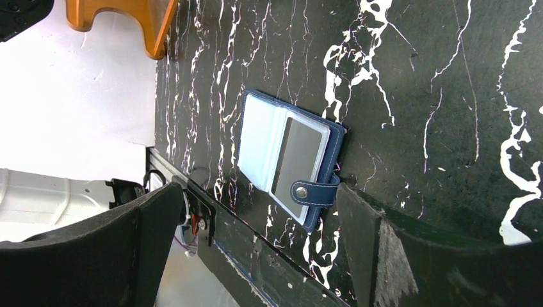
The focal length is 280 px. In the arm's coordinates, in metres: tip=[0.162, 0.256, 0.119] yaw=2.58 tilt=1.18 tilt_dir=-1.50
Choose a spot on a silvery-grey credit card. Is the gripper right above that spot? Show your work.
Silvery-grey credit card: at (296, 160)
Going straight down, the gripper lands at: (374, 176)
Offset right in the picture ≈ -0.076 m
Offset up in the picture ≈ 0.010 m
Picture right, in the arm's axes = (cos(yaw), sin(yaw)) = (cos(2.58), sin(2.58)) = (-0.846, 0.533)
Picture up, in the arm's axes = (-sin(yaw), cos(yaw)) = (-0.533, -0.846)
Move = offset right × picture right + offset up × picture up = -0.076 × (-0.846, 0.533) + 0.010 × (-0.533, -0.846) = (0.059, -0.049) m
Target = tip + move = (0.162, 0.256) + (0.059, -0.049) = (0.221, 0.207) m
Length of the move = √(0.059² + (-0.049)²) = 0.077 m
Lined up (within 0.02 m)? 0.077 ≥ 0.02, so no
